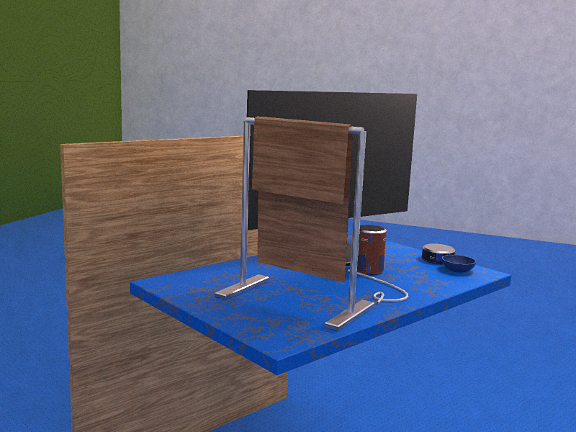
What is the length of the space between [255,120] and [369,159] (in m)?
0.473

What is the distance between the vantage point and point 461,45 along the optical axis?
469.7 centimetres

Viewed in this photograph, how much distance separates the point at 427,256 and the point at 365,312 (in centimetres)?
43.5

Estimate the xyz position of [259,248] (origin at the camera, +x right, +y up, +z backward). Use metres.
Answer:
(-0.062, -0.070, -1.372)

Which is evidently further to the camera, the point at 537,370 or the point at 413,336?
the point at 413,336

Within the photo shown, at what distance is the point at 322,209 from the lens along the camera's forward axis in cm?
126.6

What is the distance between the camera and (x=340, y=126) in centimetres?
119.0

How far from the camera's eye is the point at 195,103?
5542 mm

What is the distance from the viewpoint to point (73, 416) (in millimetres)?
1733

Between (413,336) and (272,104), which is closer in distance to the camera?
(272,104)

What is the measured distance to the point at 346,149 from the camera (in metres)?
1.190

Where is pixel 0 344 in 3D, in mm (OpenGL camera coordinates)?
(-1210, -541, -2655)

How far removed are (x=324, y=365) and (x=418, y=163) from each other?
9.012ft

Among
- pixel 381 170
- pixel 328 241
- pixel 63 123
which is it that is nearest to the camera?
pixel 328 241

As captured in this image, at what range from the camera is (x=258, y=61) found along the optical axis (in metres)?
5.266

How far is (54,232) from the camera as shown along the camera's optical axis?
443.7 centimetres

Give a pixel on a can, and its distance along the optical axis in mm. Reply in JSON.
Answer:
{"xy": [371, 249], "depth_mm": 1512}

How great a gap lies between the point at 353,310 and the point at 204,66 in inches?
178.29
